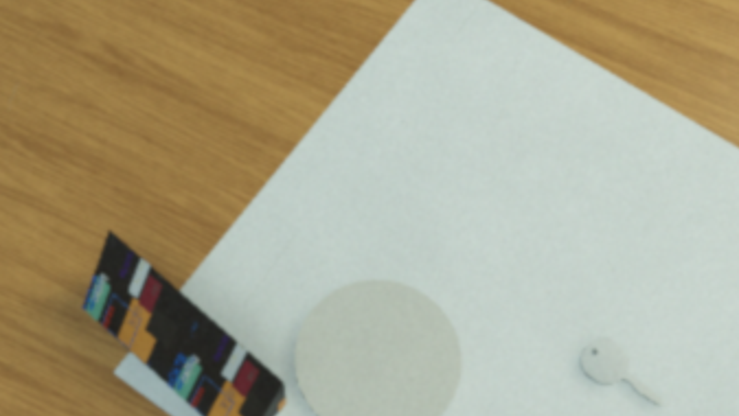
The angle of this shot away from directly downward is 24 degrees.
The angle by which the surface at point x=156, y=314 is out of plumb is 34 degrees.
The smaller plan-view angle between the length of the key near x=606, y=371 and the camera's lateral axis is 39 degrees.
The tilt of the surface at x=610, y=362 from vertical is 90 degrees.
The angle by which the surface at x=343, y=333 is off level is 0 degrees.
